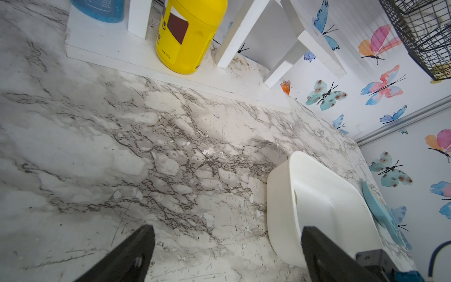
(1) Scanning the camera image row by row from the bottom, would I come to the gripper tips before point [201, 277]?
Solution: No.
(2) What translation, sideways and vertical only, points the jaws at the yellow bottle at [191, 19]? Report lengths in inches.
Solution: That's 1.7 in to the left and 5.0 in up.
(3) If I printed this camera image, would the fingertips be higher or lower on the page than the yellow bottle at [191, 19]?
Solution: In the camera image, the fingertips appear lower than the yellow bottle at [191, 19].
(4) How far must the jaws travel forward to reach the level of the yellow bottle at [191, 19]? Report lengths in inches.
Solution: Roughly 6.9 in ahead of the tips.
